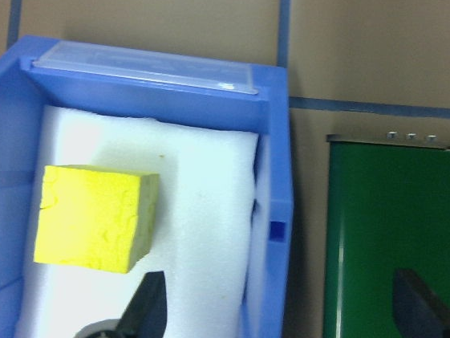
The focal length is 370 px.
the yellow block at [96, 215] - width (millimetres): 75
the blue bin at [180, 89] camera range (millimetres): 262
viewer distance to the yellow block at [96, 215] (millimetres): 230
